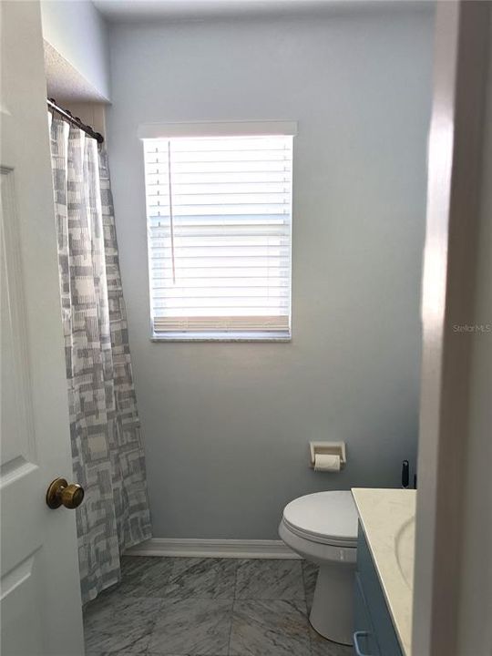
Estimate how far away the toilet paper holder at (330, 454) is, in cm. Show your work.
Edge pixels: (310, 456), (346, 456)
Real size: about 17.8 cm
Size in the image = 346 - 310 = 36 px
Focal length: about 420 px
Distance from the camera = focal length * real size / size in the image = 420 * 17.8 / 36 = 207.7 cm
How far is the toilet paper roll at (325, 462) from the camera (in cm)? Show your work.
Edge pixels: (314, 462), (341, 463)
Real size: about 12.8 cm
Size in the image = sqrt((341 - 314)^2 + (463 - 462)^2) = 27 px
Distance from the camera = focal length * real size / size in the image = 420 * 12.8 / 27 = 199.1 cm
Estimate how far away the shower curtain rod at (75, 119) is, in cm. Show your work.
Edge pixels: (46, 102), (103, 142)
Real size: about 28.6 cm
Size in the image = sqrt((103 - 46)^2 + (142 - 102)^2) = 70 px
Distance from the camera = focal length * real size / size in the image = 420 * 28.6 / 70 = 171.6 cm
